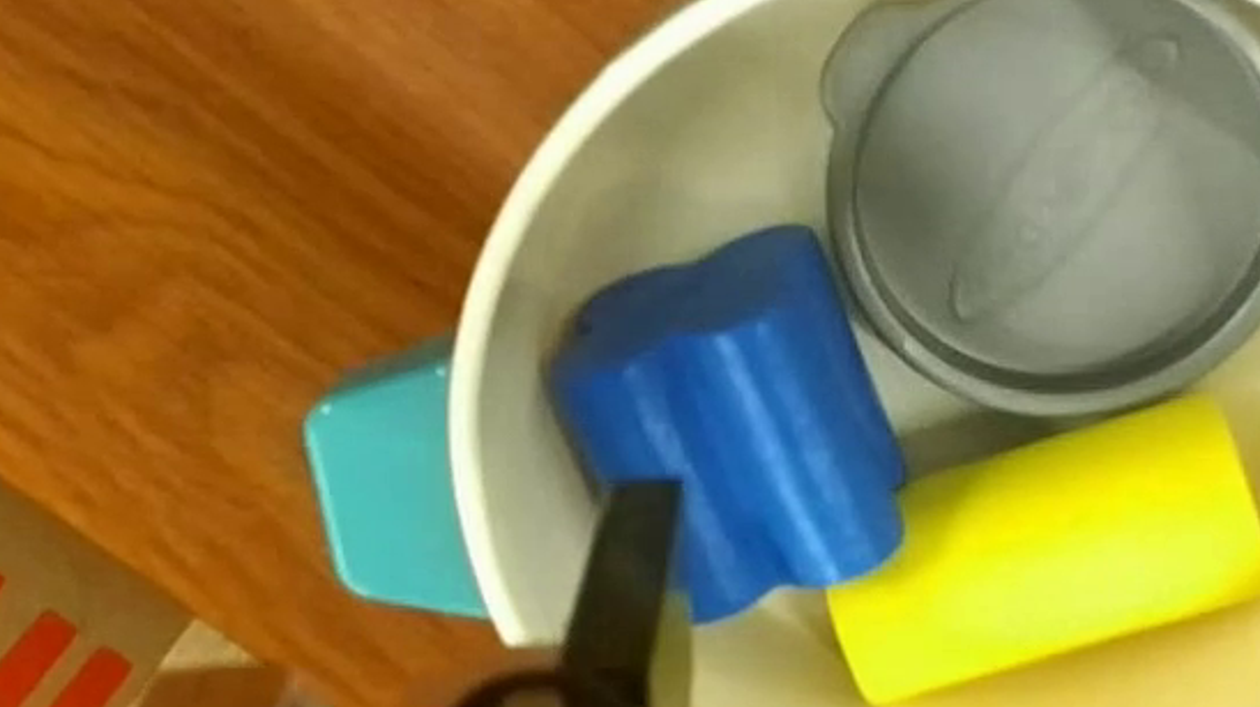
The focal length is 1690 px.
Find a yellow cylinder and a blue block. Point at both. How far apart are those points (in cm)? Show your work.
Yellow cylinder: pixel (1081, 542), depth ≈ 23.0 cm
Blue block: pixel (712, 385), depth ≈ 21.4 cm
Gap in the image plane ≈ 5.4 cm
Depth gap = 23.0 − 21.4 = 1.6 cm
Total distance = √(gap in the image plane² + depth gap²) = √(5.4² + 1.6²) = 5.6 cm
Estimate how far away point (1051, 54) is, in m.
0.231
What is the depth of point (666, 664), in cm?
13.4
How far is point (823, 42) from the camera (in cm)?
22.8
